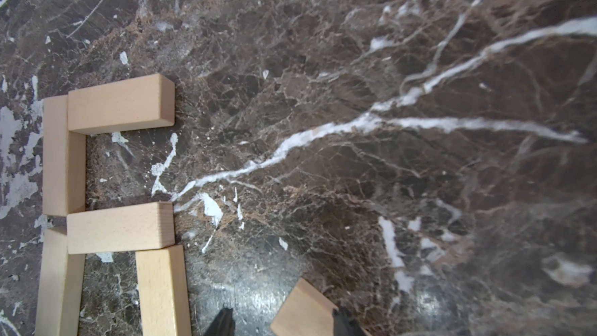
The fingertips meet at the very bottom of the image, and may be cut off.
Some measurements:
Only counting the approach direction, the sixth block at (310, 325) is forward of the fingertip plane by 0.7 in.
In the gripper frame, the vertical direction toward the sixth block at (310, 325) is down.
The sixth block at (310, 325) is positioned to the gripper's right.
